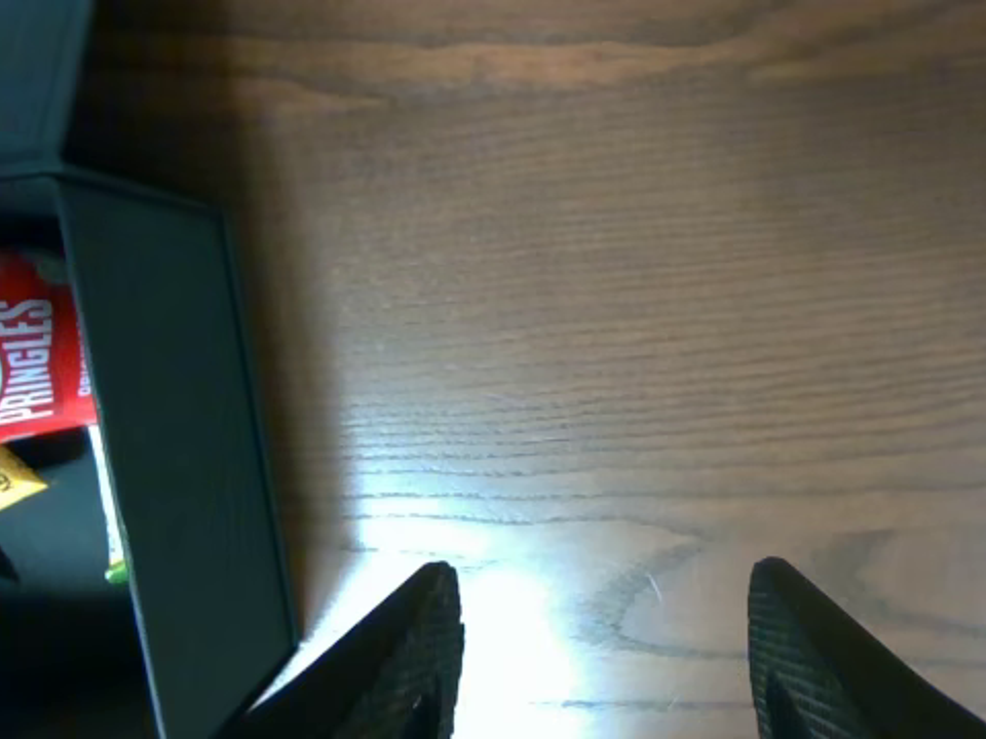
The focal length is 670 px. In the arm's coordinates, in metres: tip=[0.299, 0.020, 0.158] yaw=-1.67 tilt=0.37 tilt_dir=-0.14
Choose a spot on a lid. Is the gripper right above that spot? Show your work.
Lid: pixel (15, 40)
Where the gripper would land: (589, 427)
Error right in the image ≈ -0.165 m
Error up in the image ≈ 0.120 m
Image right, in the arm's axes = (cos(yaw), sin(yaw)) = (cos(-1.67), sin(-1.67)) = (-0.099, -0.995)
Image up, in the arm's axes = (-sin(yaw), cos(yaw)) = (0.995, -0.099)
Move = error right * image right + error up * image up = -0.165 * (-0.099, -0.995) + 0.120 * (0.995, -0.099) = (0.136, 0.152) m
New position = tip + move = (0.299, 0.020) + (0.136, 0.152) = (0.435, 0.172) m
Length of the move = sqrt(0.136^2 + 0.152^2) = 0.204 m
Lined up (within 0.02 m)? 0.204 >= 0.02, so no
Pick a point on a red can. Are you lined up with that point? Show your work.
Red can: pixel (15, 358)
Where the gripper would land: (589, 427)
Error right in the image ≈ -0.175 m
Error up in the image ≈ 0.029 m
Image right, in the arm's axes = (cos(yaw), sin(yaw)) = (cos(-1.67), sin(-1.67)) = (-0.099, -0.995)
Image up, in the arm's axes = (-sin(yaw), cos(yaw)) = (0.995, -0.099)
Move = error right * image right + error up * image up = -0.175 * (-0.099, -0.995) + 0.029 * (0.995, -0.099) = (0.046, 0.171) m
New position = tip + move = (0.299, 0.020) + (0.046, 0.171) = (0.345, 0.191) m
Length of the move = sqrt(0.046^2 + 0.171^2) = 0.177 m
Lined up (within 0.02 m)? 0.177 >= 0.02, so no
